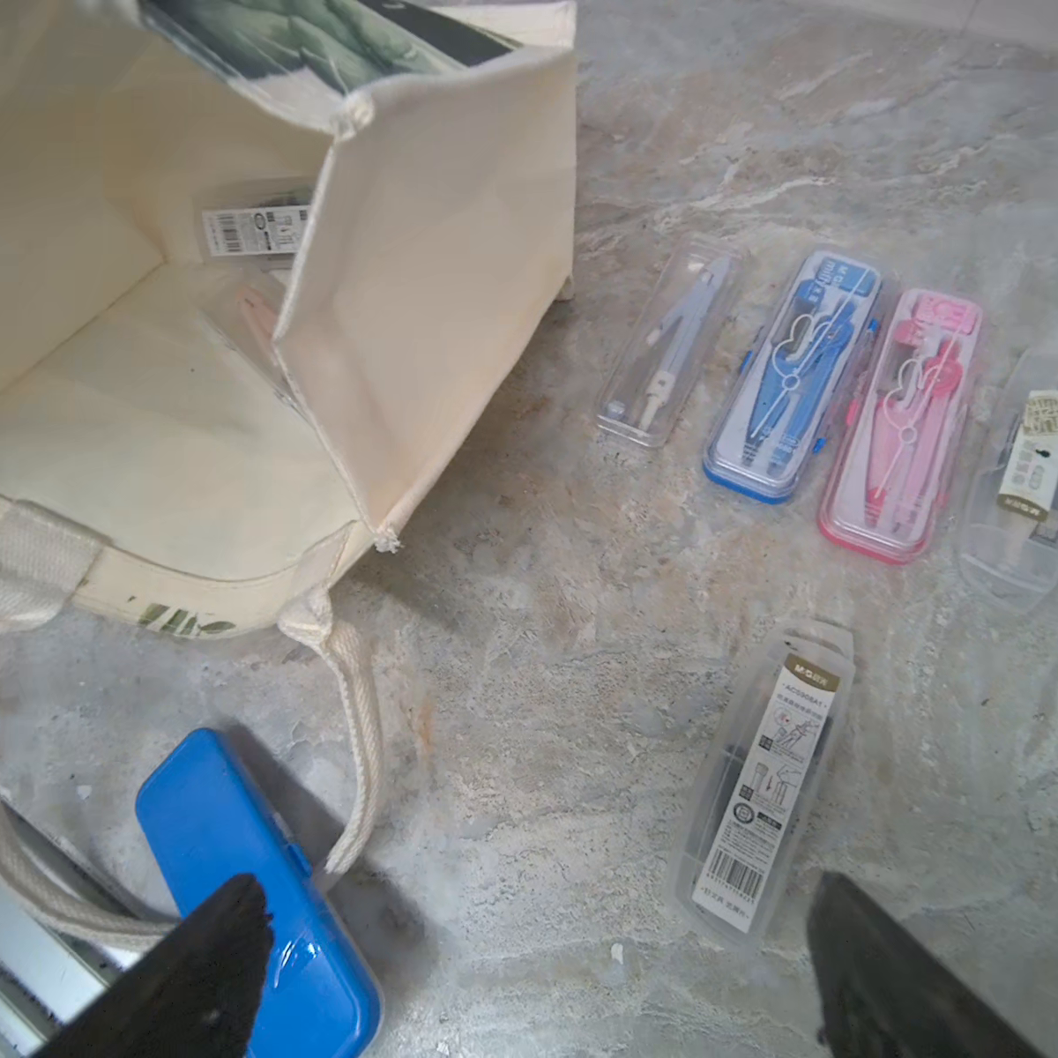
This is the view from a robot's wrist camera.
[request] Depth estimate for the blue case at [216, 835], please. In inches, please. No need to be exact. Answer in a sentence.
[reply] The estimated depth of the blue case at [216, 835] from the camera is 11 in.
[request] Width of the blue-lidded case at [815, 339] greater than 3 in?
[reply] No
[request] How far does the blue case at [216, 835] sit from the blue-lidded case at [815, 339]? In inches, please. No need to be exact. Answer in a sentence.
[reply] A straight line from the blue-lidded case at [815, 339] to the blue case at [216, 835] would be 15 in long.
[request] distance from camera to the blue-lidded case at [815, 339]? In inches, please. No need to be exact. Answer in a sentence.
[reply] Relative to the camera, the blue-lidded case at [815, 339] sits at a depth of 13 in.
